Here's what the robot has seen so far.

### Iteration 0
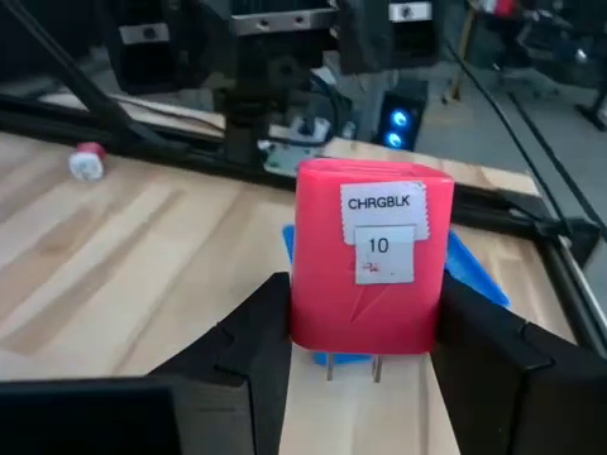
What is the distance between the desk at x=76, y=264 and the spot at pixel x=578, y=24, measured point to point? Roughly 4047 mm
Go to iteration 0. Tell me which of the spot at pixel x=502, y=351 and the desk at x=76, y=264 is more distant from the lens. The desk at x=76, y=264

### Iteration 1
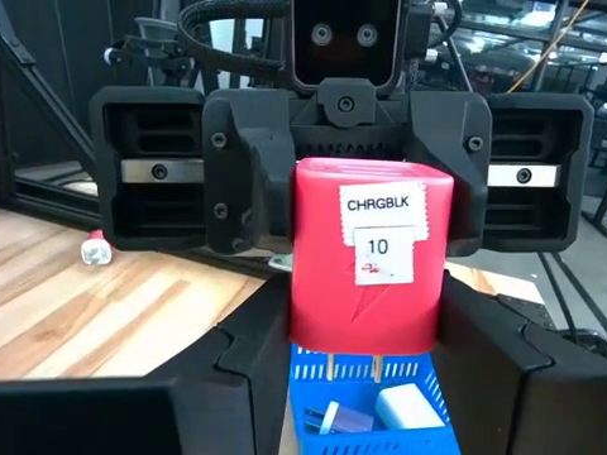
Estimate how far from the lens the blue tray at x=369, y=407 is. Roughly 344 mm
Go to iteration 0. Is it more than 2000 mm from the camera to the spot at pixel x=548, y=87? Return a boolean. True
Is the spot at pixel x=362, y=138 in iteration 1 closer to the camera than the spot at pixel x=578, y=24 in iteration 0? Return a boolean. True

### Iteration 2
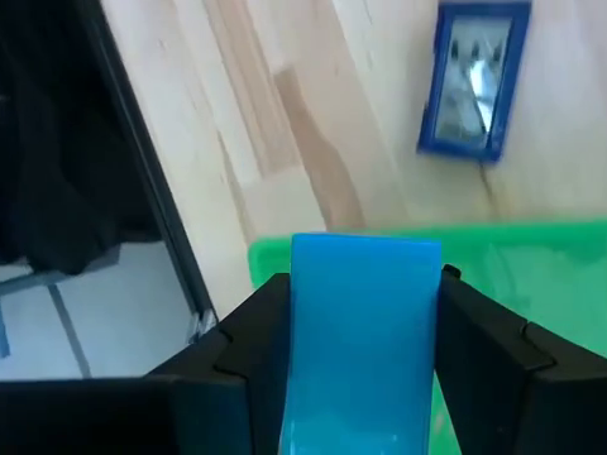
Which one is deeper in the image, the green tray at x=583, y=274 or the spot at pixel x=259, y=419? The green tray at x=583, y=274
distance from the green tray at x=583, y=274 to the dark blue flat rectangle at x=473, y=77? Roughly 99 mm

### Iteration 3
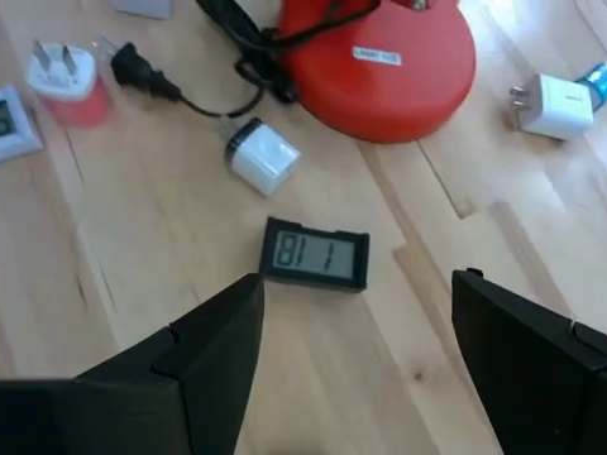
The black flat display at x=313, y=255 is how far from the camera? Roughly 245 mm

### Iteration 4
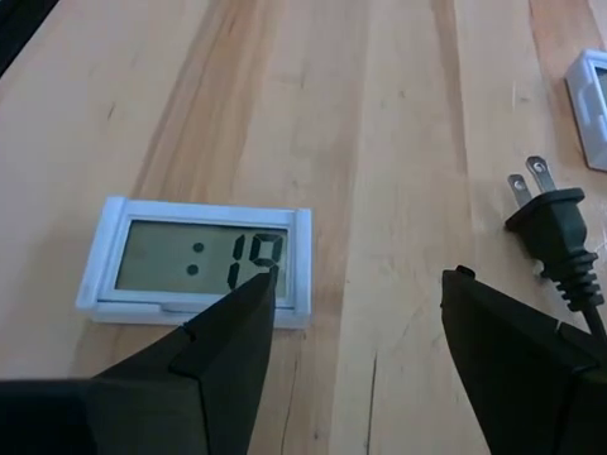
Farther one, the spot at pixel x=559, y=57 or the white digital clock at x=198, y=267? The spot at pixel x=559, y=57
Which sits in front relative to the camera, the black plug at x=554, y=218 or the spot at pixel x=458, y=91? The black plug at x=554, y=218
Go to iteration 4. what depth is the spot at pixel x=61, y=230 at Roughly 136 mm
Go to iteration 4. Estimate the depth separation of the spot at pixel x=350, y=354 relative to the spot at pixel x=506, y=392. Roughly 51 mm
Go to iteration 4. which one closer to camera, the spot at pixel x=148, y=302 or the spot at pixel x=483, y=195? The spot at pixel x=148, y=302
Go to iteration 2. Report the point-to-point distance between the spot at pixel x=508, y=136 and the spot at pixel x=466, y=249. Roughly 56 mm
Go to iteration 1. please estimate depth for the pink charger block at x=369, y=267 Roughly 87 mm
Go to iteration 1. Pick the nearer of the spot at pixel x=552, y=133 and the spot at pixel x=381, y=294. The spot at pixel x=381, y=294
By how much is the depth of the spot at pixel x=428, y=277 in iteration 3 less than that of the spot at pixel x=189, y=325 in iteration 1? 150 mm
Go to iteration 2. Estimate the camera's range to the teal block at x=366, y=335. Roughly 95 mm
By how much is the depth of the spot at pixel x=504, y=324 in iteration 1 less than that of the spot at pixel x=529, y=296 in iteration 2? 117 mm
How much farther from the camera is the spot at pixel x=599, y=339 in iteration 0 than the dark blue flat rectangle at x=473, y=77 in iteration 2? 174 mm
